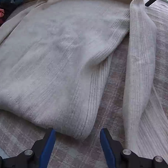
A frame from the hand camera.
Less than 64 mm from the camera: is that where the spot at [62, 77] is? no
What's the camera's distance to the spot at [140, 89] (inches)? It's roughly 4.7 in from the lens.
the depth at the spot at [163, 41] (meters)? Estimated at 0.180 m.
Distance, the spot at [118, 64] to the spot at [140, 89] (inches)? Around 2.4 in, point to point.
